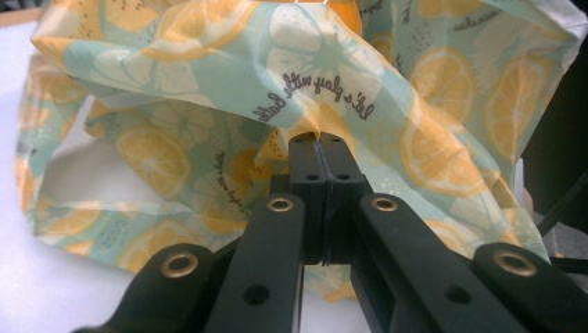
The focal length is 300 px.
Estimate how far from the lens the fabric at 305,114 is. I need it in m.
0.107
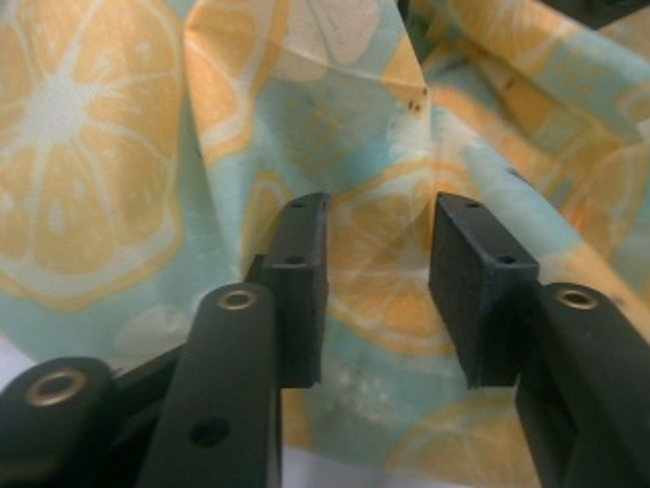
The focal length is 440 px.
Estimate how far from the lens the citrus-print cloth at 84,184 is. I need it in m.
0.114
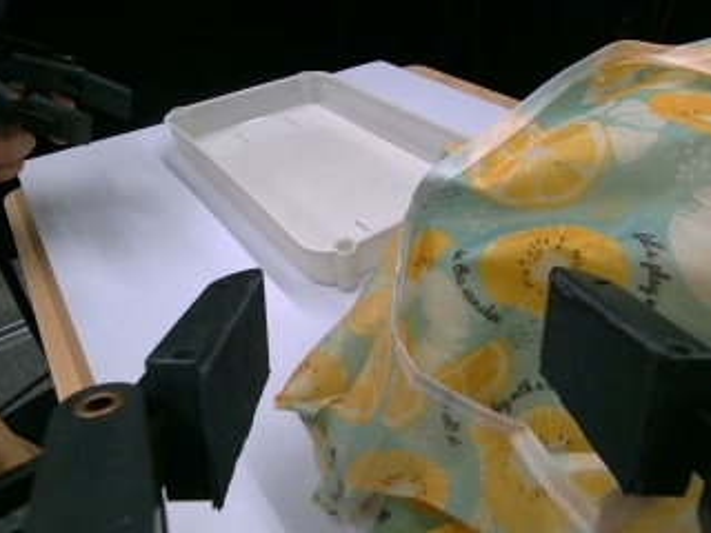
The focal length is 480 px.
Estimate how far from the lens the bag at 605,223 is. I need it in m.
0.156
